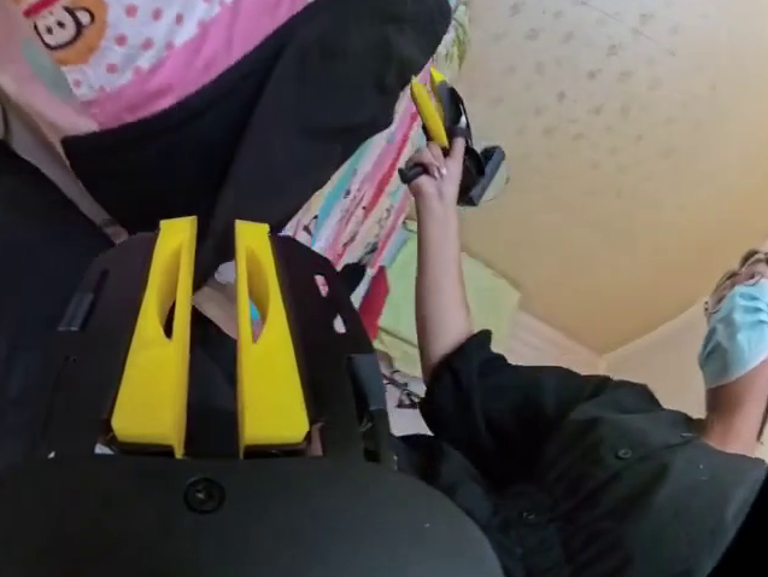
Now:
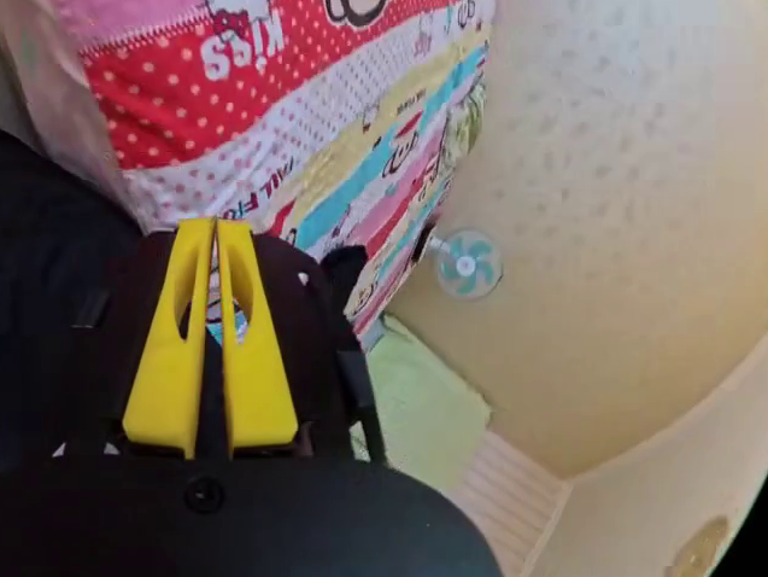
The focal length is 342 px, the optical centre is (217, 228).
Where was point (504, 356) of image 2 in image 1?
[522, 247]
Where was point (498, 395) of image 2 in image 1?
[522, 282]
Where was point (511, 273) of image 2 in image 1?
[517, 171]
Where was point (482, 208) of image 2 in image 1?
[481, 114]
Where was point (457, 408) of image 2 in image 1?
[485, 299]
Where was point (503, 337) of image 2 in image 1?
[518, 229]
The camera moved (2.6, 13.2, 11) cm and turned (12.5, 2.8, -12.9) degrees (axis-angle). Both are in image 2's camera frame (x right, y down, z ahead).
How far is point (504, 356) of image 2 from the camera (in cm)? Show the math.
In image 1: (522, 247)
Lens distortion: too large to triangulate
Depth by eye ≈ 152.1 cm
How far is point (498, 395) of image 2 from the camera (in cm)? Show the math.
In image 1: (522, 282)
Lens distortion: too large to triangulate
Depth by eye ≈ 162.9 cm
